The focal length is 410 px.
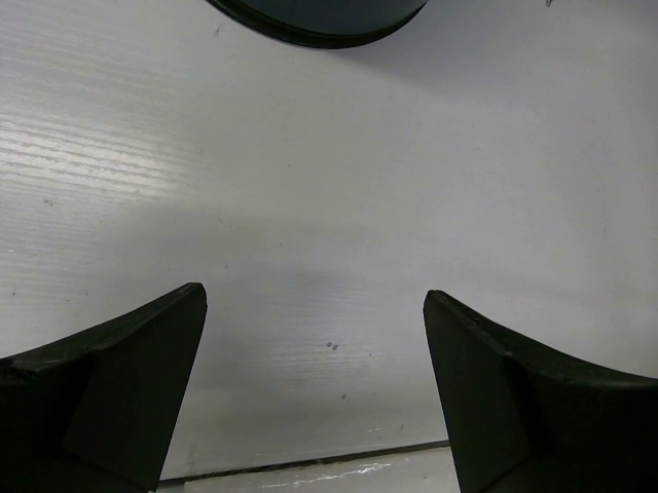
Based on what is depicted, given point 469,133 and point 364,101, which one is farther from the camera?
point 469,133

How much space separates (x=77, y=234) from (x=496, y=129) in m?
0.304

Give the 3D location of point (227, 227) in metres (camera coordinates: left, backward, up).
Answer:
(0.061, -0.243, 0.014)

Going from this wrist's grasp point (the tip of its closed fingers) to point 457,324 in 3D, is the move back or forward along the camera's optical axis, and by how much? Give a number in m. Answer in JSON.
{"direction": "back", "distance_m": 0.038}

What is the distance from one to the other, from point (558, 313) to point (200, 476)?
0.334 metres

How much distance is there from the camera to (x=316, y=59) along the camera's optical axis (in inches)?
10.09

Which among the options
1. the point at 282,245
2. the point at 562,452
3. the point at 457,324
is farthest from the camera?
the point at 282,245

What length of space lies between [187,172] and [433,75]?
18.9 centimetres

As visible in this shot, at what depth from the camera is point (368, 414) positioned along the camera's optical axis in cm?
29.9

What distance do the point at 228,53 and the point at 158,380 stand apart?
195 mm

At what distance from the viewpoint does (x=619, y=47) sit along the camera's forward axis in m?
0.378

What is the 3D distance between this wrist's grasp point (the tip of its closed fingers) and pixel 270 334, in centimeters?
12.2

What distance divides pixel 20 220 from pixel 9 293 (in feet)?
0.122

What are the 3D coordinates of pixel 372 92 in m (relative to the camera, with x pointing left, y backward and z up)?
(-0.030, -0.275, 0.108)

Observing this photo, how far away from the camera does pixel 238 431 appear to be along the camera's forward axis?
258 millimetres

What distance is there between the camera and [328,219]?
0.270 m

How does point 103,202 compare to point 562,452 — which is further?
point 103,202

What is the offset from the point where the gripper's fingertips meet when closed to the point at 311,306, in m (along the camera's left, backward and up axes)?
(0.006, -0.122, -0.021)

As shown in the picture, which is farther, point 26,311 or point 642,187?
point 642,187

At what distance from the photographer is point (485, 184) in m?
0.325

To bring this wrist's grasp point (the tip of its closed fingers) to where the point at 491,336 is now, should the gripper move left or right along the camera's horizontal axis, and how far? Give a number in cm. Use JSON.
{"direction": "right", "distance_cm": 4.5}

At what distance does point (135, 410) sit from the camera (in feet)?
0.322

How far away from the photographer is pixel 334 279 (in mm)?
277

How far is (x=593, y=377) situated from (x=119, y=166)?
8.94 inches

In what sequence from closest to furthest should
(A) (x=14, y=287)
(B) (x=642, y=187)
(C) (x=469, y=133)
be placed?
(A) (x=14, y=287) < (C) (x=469, y=133) < (B) (x=642, y=187)

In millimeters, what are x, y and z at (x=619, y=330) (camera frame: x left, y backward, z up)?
(-307, -422, -84)

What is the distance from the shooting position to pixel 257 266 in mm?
253
